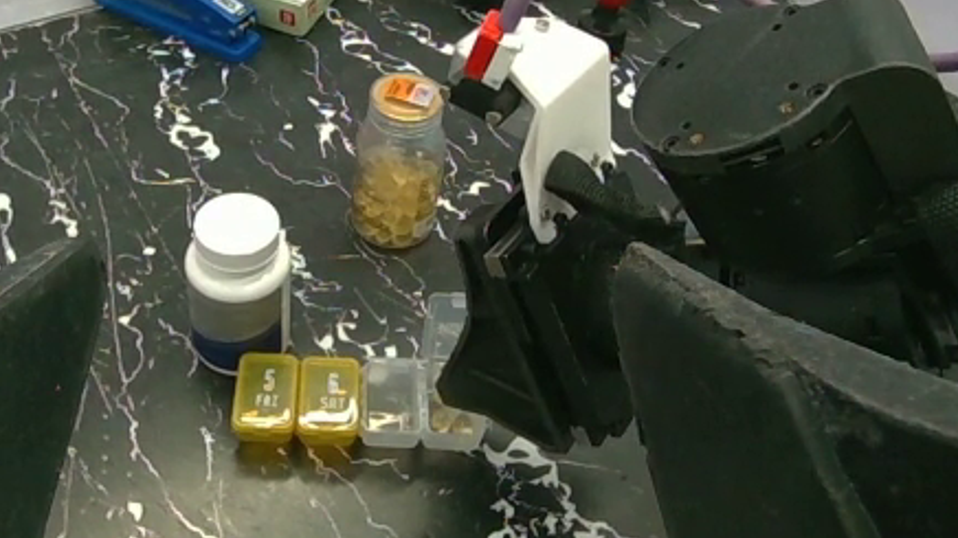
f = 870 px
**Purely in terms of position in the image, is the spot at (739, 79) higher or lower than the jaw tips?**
Higher.

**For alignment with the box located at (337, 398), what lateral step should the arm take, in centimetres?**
Left by 1.1 cm.

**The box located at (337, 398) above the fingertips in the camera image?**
No.

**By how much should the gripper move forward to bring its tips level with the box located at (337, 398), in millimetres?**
89 mm.

